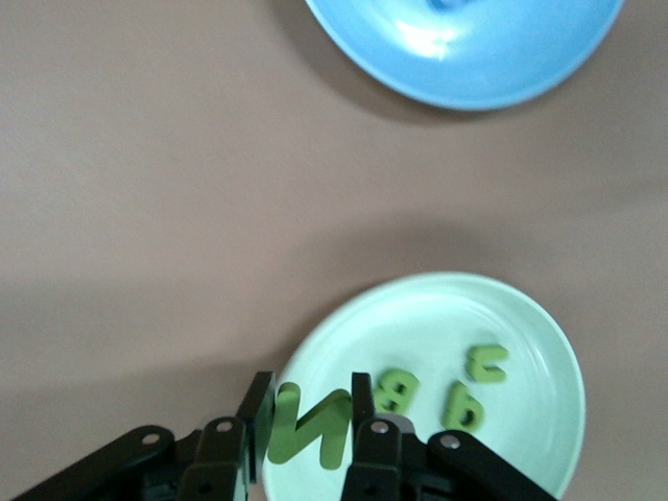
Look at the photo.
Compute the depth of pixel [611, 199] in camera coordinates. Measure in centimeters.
About 26.2 centimeters from the camera.
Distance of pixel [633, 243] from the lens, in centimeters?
I'd estimate 27.1 centimeters.
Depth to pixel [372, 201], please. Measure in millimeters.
Approximately 232 millimeters.
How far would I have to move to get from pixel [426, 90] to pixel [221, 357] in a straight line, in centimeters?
Straight line: 18.3 centimeters.
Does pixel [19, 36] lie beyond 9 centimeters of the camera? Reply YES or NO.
YES
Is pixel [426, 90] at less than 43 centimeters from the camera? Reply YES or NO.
YES
